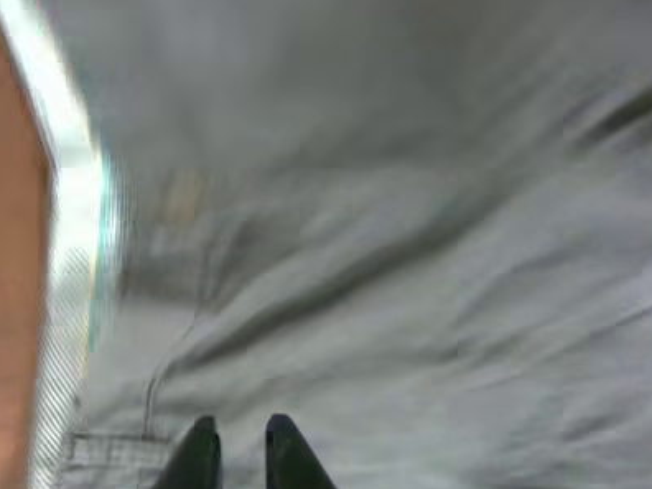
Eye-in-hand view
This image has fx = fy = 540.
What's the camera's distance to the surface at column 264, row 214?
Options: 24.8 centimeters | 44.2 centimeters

24.8 centimeters

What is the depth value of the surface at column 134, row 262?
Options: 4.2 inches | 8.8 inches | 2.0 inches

8.8 inches

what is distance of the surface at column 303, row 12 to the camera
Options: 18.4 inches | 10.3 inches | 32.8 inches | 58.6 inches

10.3 inches

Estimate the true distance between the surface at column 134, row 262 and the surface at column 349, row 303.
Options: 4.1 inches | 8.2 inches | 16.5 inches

4.1 inches

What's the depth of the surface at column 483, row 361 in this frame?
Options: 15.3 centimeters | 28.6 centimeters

28.6 centimeters

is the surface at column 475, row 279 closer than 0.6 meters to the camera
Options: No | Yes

Yes

